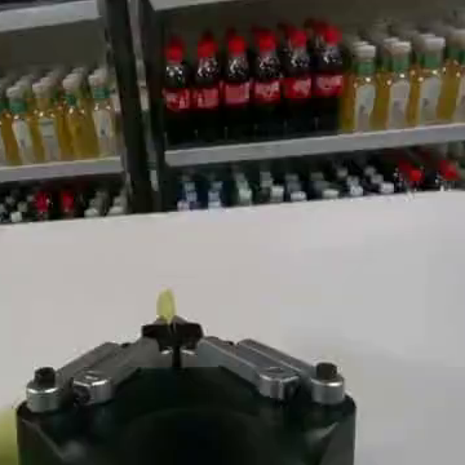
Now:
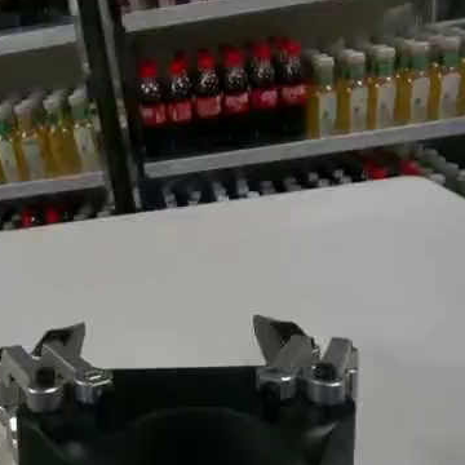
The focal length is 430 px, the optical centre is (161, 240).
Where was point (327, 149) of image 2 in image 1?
[361, 145]
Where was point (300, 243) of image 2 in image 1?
[332, 261]
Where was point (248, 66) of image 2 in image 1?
[282, 52]
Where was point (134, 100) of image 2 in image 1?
[158, 82]
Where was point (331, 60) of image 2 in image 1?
[372, 48]
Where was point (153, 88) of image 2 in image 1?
[178, 71]
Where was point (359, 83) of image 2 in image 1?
[401, 75]
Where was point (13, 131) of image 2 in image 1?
[31, 110]
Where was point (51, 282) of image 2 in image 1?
[57, 287]
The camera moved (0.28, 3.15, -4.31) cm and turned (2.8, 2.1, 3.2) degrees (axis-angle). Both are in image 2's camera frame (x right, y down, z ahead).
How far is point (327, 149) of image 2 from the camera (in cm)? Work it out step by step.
Match in image 1: (361, 145)
Lens distortion: small
Corrected for the turn = (361, 145) rotated by (-2.8, -2.1, -3.2) degrees = (335, 158)
Disparity in y = 158 − 149 = 9 px, too small to triangulate
Depth ≈ 108.2 cm
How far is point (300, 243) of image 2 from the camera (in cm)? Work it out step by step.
Match in image 1: (332, 261)
Lens distortion: small
Corrected for the turn = (332, 261) rotated by (-2.8, -2.1, -3.2) degrees = (316, 273)
Disparity in y = 273 − 243 = 30 px
Pixels from centre = 273 − 240 = 33 px
Depth = (focal length × move down − pixels from centre × move ahead) ÷ disparity = (430 × 3.15 − 33 × (-4.31)) ÷ 30 = (1354.5 − (-142.23)) ÷ 30 = 1496.73 ÷ 30 = 49.9 cm
